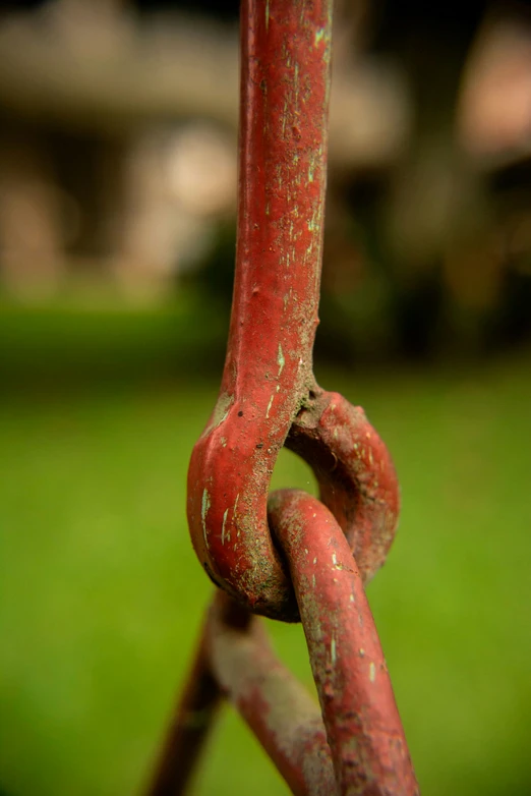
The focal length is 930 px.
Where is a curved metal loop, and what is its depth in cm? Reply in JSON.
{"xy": [247, 499], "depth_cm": 19.1}
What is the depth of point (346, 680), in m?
0.177
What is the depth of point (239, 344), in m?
0.197
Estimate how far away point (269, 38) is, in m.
0.186
